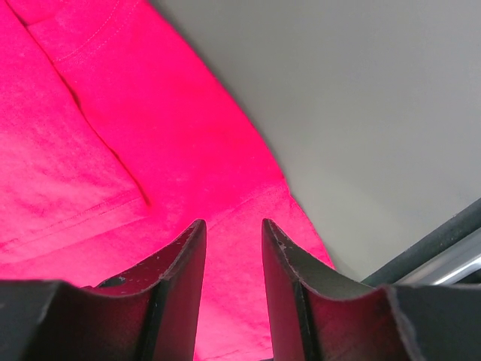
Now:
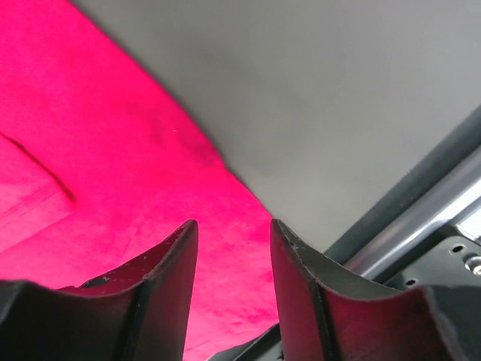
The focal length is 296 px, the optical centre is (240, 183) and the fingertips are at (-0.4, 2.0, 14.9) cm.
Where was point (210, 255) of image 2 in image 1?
[258, 270]
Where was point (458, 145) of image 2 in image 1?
out of view
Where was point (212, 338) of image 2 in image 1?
[242, 349]
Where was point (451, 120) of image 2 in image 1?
out of view
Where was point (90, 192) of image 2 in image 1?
[164, 201]
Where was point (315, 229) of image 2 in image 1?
[358, 256]
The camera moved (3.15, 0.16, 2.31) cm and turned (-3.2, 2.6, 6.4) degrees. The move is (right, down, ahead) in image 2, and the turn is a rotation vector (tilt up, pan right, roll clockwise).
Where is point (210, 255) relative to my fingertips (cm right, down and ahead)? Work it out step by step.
In image 1: (258, 270)
Lens distortion: small
Without the rotation = (258, 270) rotated by (3.2, -2.6, -6.4) degrees = (253, 250)
Shift in x = 253 - 210 = 43 px
Pixels from centre = 253 - 240 = 13 px
Depth = (focal length * move right - pixels from centre * move ahead) / shift = (296 * 3.15 - 13 * 2.31) / 43 = (932.4 - 30.03) / 43 = 902.37 / 43 = 21.0 cm
Right of the camera = (x - centre x) * depth / focal length = (210 - 240) * 21.0 / 296 = -2.1 cm
Down from the camera = (y - centre y) * depth / focal length = (255 - 183) * 21.0 / 296 = 5.1 cm
From the fingertips = (right, down, depth) - fingertips = (-2.1, 5.1, 21.0) - (-0.4, 2.0, 14.9) = (-1.7, 3.1, 6.1) cm
Between the fingers? no
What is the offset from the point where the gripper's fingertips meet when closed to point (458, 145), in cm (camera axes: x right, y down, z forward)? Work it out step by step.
In image 1: out of view, so can't triangulate
Estimated depth: about 16.5 cm
Right of the camera: about 12.4 cm
Down from the camera: about -2.1 cm
From the fingertips = (right, down, depth) - fingertips = (12.4, -2.1, 16.5) - (-0.4, 2.0, 14.9) = (12.8, -4.1, 1.6) cm
Between the fingers? no
